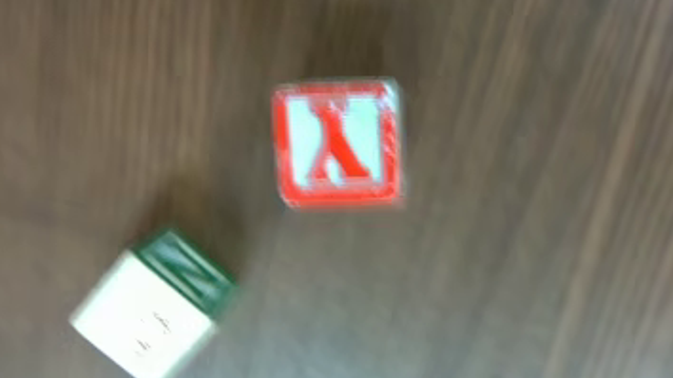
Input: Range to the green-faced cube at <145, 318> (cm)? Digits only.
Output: 17.1
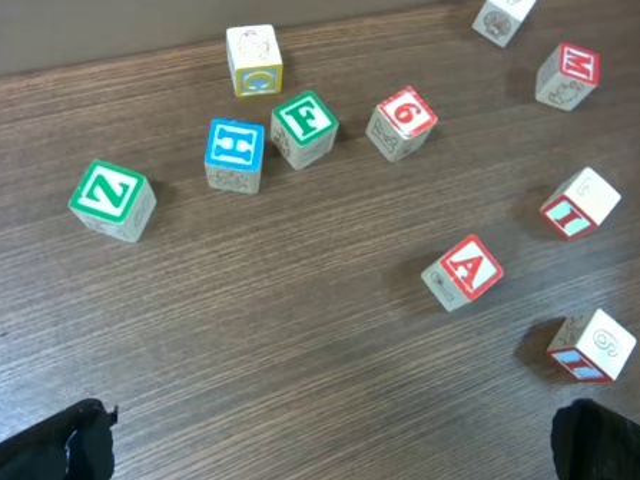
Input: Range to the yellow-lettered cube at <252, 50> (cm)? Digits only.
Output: 28.6
